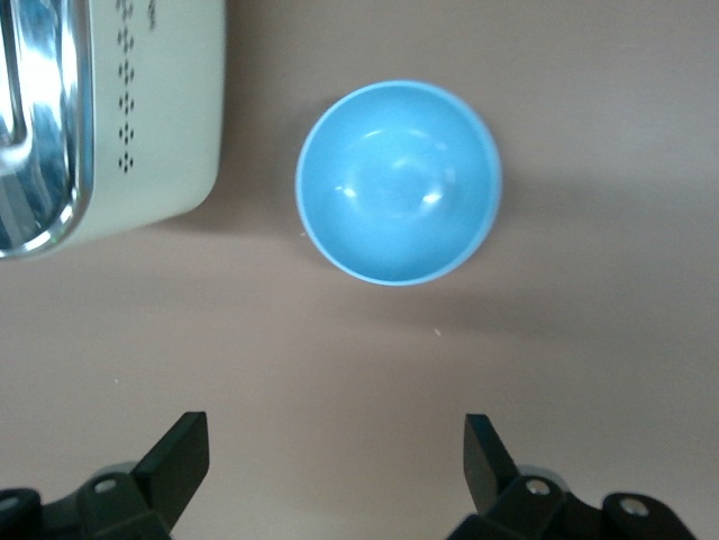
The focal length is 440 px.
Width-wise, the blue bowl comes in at 13.8 centimeters.
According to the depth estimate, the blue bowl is 32.8 centimeters from the camera.
